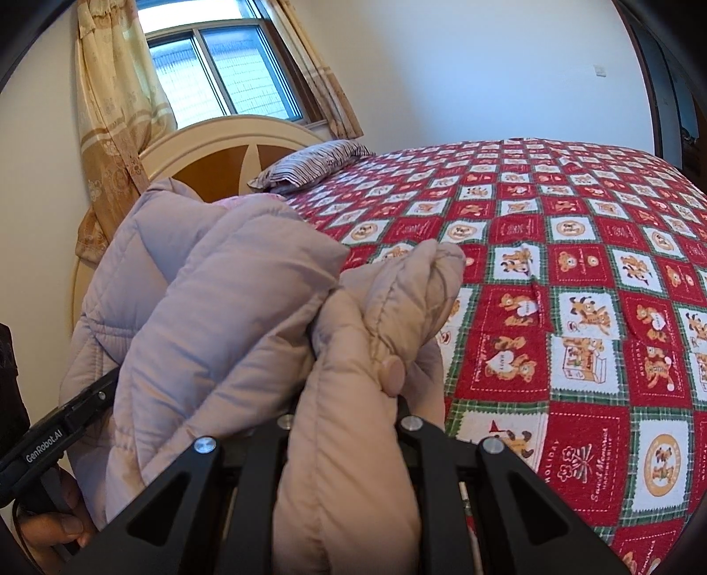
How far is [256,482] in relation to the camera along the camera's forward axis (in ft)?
0.184

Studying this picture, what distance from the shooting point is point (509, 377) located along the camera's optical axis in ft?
0.652

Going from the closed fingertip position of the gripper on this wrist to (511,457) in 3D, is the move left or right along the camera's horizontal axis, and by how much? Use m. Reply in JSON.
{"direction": "right", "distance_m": 0.047}

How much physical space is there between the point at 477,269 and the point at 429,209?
0.229 meters

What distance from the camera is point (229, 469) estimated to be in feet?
0.213

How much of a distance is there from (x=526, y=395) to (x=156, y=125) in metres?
1.451

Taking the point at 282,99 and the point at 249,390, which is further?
the point at 282,99

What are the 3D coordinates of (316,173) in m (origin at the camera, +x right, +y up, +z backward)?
(-0.129, 0.590, -1.131)

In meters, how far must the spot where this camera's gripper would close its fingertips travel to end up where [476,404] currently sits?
0.135

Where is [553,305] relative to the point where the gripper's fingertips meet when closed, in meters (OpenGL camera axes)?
(0.222, 0.035, -0.099)

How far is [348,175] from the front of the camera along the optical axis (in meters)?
1.088

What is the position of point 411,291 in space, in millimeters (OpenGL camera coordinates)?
(28, 5, -112)

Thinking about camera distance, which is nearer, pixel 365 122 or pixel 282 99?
pixel 282 99

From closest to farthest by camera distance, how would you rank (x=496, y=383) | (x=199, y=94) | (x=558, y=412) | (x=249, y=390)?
(x=249, y=390)
(x=558, y=412)
(x=496, y=383)
(x=199, y=94)

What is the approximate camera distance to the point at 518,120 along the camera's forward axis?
128.9 cm

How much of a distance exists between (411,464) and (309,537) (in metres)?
0.036

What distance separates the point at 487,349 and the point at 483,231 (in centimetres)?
22.8

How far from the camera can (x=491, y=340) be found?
0.237m

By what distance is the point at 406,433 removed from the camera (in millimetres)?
76

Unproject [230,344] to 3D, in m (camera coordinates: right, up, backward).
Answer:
(-0.043, -0.015, -0.095)

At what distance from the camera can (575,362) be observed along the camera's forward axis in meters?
0.172

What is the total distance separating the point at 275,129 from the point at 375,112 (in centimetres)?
89.0

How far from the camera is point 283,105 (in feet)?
5.005

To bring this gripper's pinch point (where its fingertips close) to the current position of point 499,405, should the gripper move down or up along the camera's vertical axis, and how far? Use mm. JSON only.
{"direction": "down", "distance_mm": 46}

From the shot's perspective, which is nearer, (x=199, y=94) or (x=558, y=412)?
(x=558, y=412)

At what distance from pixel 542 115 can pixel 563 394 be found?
2.078 meters

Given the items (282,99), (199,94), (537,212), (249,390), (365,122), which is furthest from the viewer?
(365,122)
